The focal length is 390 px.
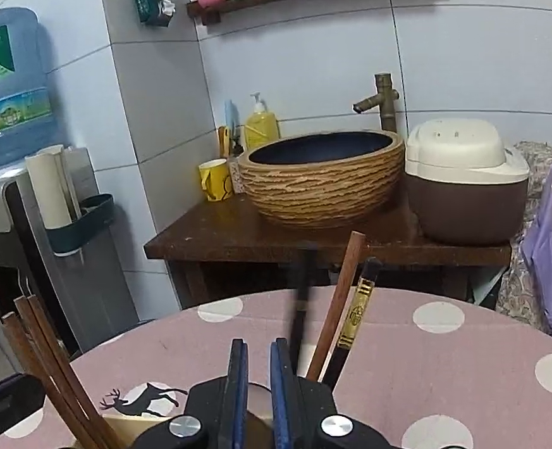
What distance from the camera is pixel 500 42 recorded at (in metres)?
0.841

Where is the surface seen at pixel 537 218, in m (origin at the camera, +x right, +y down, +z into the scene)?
(0.486, -0.019, 0.603)

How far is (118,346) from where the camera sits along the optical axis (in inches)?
20.37

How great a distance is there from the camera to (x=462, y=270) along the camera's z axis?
67.2cm

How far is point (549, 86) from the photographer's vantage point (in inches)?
32.83

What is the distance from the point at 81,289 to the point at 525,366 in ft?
3.092

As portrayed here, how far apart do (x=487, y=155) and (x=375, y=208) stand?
0.925ft

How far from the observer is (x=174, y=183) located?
1011 mm

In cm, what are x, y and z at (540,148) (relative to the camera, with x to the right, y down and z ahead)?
(65.4, -19.8, 78.6)

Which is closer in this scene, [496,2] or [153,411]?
[153,411]

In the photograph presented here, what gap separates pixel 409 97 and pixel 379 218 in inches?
16.67

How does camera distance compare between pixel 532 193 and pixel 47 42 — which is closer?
pixel 532 193

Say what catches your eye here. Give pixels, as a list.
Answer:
- blurred black chopstick (303, 287)

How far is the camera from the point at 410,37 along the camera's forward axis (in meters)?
0.924

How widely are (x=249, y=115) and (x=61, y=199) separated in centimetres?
63.2

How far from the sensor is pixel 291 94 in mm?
1095

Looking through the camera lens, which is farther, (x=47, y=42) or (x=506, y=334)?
(x=47, y=42)

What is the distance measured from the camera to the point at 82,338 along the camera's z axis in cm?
88.2
